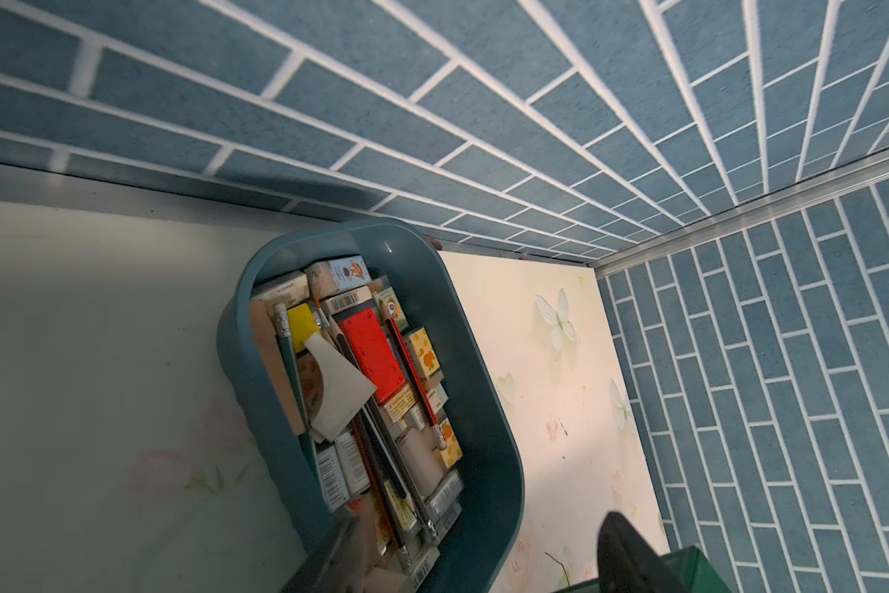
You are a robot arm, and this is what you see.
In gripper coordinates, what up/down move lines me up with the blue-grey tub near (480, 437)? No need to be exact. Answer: Down 7 inches.
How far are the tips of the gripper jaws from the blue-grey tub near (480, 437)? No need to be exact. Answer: 10 inches.
